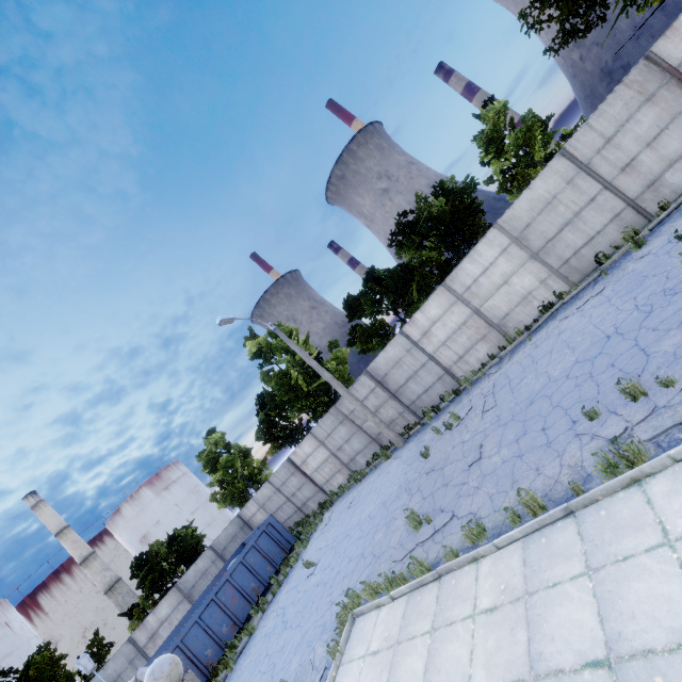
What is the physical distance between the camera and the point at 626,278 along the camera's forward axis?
9586mm

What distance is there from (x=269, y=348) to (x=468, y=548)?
57.0 ft

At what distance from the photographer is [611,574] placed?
407 centimetres

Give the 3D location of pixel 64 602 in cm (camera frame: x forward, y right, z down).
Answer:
(6519, -5286, 5001)

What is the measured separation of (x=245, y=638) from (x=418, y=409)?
40.8ft

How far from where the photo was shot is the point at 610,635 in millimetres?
3627

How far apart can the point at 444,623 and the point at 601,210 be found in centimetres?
1290

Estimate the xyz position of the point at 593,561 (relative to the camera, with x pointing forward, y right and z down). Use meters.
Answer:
(4.38, 3.24, 2.83)

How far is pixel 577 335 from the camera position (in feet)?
31.3

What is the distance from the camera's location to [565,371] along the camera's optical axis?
8586mm

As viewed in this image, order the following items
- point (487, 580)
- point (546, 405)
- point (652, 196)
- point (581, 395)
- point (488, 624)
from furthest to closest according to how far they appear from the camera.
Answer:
1. point (652, 196)
2. point (546, 405)
3. point (581, 395)
4. point (487, 580)
5. point (488, 624)

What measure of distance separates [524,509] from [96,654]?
25225mm

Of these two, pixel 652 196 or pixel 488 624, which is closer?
pixel 488 624

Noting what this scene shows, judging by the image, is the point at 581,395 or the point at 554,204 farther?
the point at 554,204

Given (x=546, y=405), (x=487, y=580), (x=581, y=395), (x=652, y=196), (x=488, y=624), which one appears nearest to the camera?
(x=488, y=624)

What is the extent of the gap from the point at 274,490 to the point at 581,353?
20.6m

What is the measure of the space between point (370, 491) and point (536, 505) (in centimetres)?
1047

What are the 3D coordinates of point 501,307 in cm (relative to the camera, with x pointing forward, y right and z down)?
(1380, 649, -136)

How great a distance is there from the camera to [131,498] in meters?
50.1

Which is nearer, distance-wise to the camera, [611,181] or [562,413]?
[562,413]

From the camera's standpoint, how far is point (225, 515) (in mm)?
55031

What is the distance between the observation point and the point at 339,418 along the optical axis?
19.0 metres

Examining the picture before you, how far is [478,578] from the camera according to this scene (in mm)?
5828
